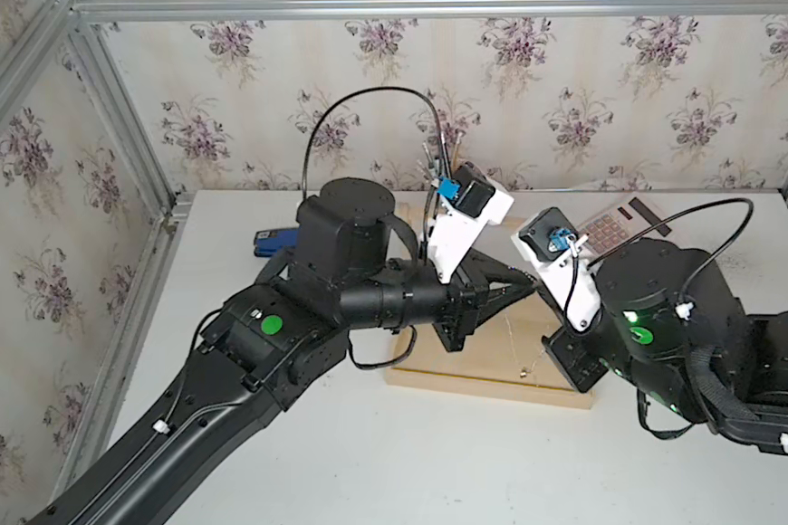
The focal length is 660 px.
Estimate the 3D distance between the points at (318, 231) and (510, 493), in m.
0.551
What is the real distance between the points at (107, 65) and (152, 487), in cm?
82.8
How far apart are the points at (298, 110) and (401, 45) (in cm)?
22.1
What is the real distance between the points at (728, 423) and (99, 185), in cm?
102.4
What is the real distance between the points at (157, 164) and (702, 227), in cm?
97.0
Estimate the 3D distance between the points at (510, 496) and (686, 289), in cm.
58.9
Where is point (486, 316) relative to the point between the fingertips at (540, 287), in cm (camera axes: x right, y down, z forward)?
-5.0, 2.5, -1.7
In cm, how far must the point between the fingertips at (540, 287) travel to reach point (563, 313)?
8.5
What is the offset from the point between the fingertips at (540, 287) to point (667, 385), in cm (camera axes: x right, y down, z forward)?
6.2, 5.6, -17.4
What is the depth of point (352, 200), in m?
0.491
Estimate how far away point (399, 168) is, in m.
1.228
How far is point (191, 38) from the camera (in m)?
1.019
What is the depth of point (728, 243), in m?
0.361
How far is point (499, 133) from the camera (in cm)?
117.4
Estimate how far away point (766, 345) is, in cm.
41.8
